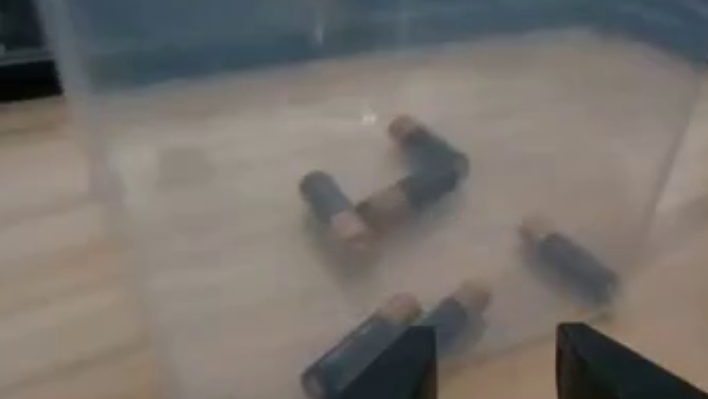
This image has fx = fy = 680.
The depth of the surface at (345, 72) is 130 mm.
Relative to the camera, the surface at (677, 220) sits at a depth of 273 mm.
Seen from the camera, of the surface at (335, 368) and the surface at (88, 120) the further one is the surface at (335, 368).
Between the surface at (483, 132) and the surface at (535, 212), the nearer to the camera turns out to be the surface at (483, 132).
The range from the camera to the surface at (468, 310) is 188 mm.
